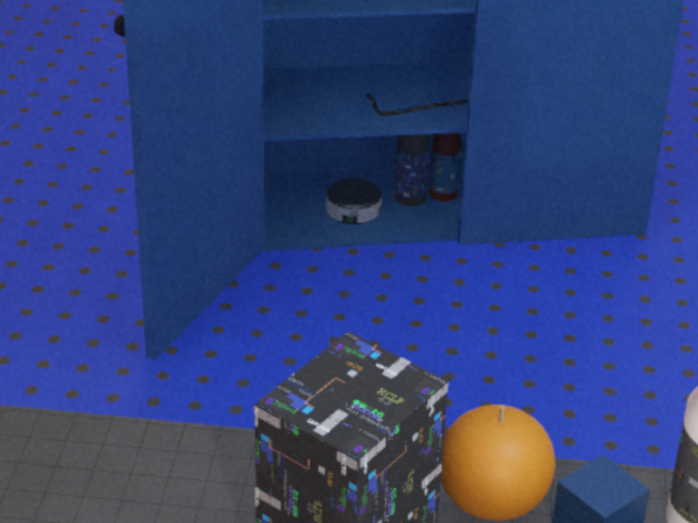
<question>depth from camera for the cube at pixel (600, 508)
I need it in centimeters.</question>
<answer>81.4 cm.</answer>
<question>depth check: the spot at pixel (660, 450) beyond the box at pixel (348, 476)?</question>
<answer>Yes.</answer>
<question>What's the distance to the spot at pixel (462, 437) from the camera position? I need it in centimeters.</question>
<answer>83.1 cm.</answer>
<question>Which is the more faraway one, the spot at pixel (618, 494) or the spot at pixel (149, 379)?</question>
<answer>The spot at pixel (149, 379).</answer>
